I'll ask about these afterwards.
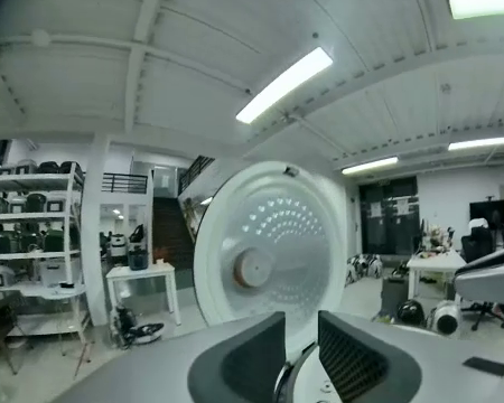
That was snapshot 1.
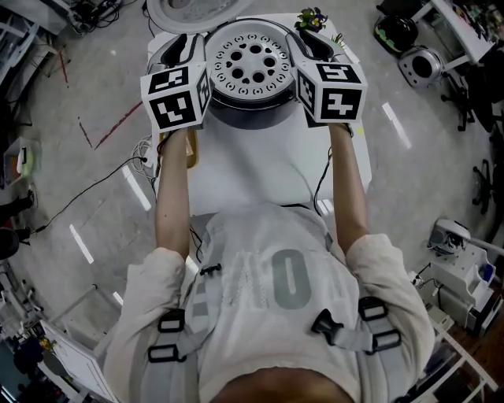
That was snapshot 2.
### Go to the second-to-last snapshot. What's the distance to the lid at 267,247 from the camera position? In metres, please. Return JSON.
{"estimate_m": 0.20}

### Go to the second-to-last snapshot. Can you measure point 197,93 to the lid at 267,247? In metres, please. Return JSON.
{"estimate_m": 2.46}

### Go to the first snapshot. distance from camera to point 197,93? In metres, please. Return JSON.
{"estimate_m": 2.06}

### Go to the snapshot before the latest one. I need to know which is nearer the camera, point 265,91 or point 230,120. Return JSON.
{"estimate": "point 265,91"}

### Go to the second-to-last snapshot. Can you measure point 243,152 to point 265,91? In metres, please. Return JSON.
{"estimate_m": 1.85}

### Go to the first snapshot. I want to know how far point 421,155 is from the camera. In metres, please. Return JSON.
{"estimate_m": 2.55}

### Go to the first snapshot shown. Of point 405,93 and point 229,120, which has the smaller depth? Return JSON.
{"estimate": "point 405,93"}

